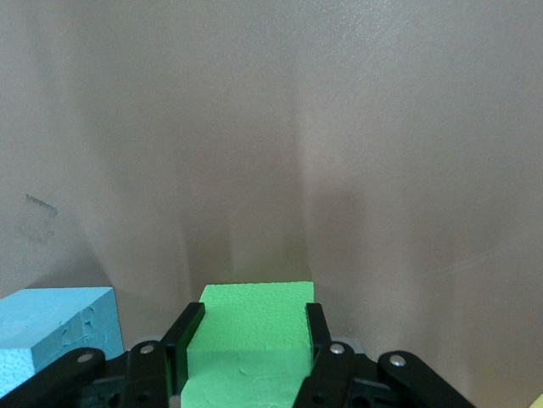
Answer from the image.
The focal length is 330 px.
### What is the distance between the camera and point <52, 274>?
About 19.5 cm

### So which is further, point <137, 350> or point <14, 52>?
Point <14, 52>

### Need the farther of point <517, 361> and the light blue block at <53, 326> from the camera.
Point <517, 361>

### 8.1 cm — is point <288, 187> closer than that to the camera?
No

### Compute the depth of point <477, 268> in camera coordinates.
About 17.2 cm

